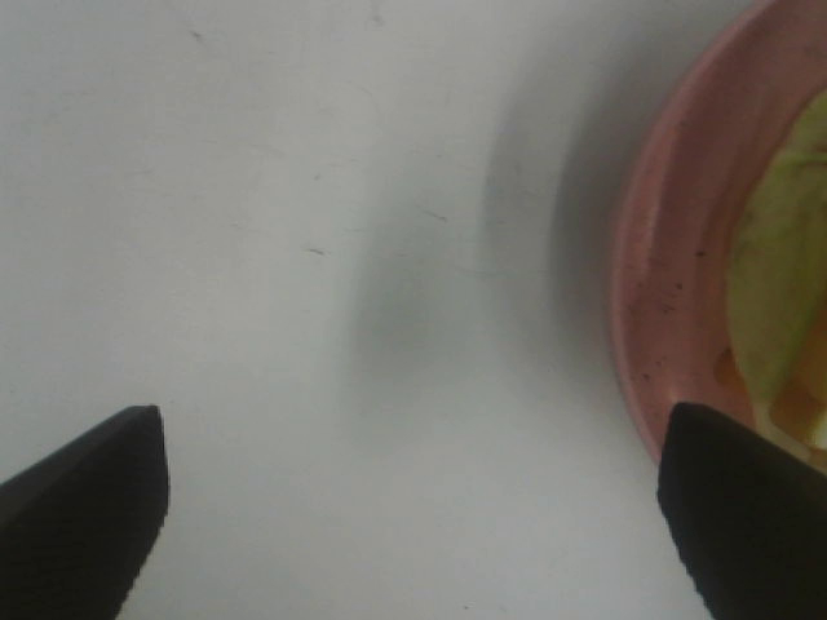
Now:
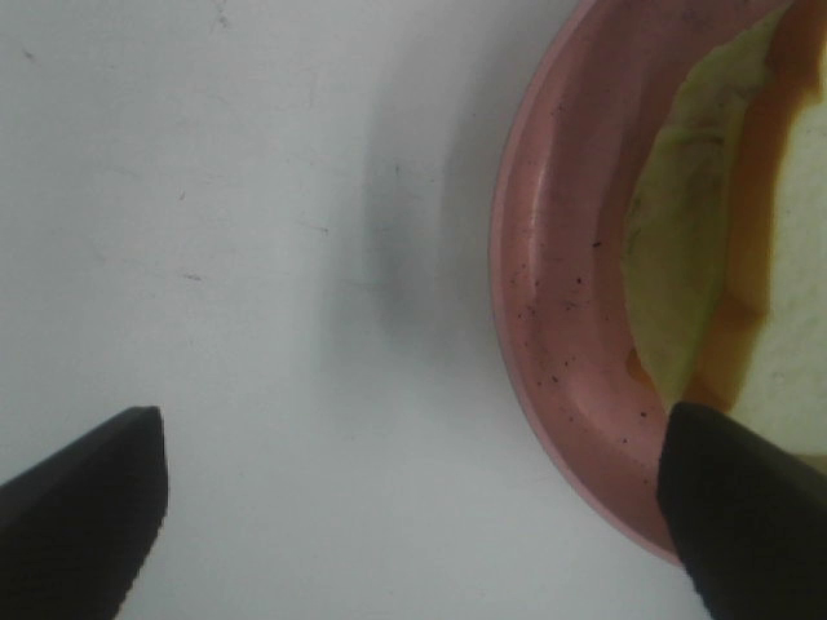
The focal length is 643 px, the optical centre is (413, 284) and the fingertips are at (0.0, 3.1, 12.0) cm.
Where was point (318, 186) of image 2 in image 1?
[442, 177]
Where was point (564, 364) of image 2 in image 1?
[656, 364]
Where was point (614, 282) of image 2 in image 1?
[714, 290]
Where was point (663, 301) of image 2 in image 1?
[763, 310]
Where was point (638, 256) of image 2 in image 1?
[744, 267]
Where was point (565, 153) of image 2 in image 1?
[681, 165]
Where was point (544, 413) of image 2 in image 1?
[642, 405]
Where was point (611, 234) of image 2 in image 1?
[716, 245]
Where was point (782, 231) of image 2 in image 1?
out of view
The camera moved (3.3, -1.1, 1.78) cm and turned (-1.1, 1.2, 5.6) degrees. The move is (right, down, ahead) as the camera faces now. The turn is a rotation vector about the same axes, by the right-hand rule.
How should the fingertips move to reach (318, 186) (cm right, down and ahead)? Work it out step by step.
Match in image 1: (442, 177)
Lens distortion: small
Without the rotation = (442, 177) rotated by (1.1, -1.2, -5.6) degrees = (417, 163)
Parallax in x = 417 - 318 = 99 px
Pixels from centre = 417 - 413 = 4 px
Depth = (focal length * move right - pixels from centre * move ahead) / parallax = (643 * 3.3 - 4 * 1.78) / 99 = (2121.9 - 7.12) / 99 = 2114.78 / 99 = 21.4 cm
Right of the camera = (x - centre x) * depth / focal length = (318 - 413) * 21.4 / 643 = -3.2 cm
Down from the camera = (y - centre y) * depth / focal length = (186 - 284) * 21.4 / 643 = -3.3 cm
From the fingertips = (right, down, depth) - fingertips = (-3.2, -3.3, 21.4) - (0.0, 3.1, 12.0) = (-3.2, -6.4, 9.4) cm
Would closing now pinch that exact spot? no
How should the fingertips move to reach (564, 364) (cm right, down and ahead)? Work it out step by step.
Match in image 1: (656, 364)
Lens distortion: small
Without the rotation = (656, 364) rotated by (1.1, -1.2, -5.6) degrees = (646, 328)
Parallax in x = 646 - 564 = 82 px
Pixels from centre = 646 - 413 = 233 px
Depth = (focal length * move right - pixels from centre * move ahead) / parallax = (643 * 3.3 - 233 * 1.78) / 82 = (2121.9 - 414.74) / 82 = 1707.16 / 82 = 20.8 cm
Right of the camera = (x - centre x) * depth / focal length = (564 - 413) * 20.8 / 643 = 4.9 cm
Down from the camera = (y - centre y) * depth / focal length = (364 - 284) * 20.8 / 643 = 2.6 cm
From the fingertips = (right, down, depth) - fingertips = (4.9, 2.6, 20.8) - (0.0, 3.1, 12.0) = (4.9, -0.5, 8.8) cm
Would closing now pinch that exact spot? no
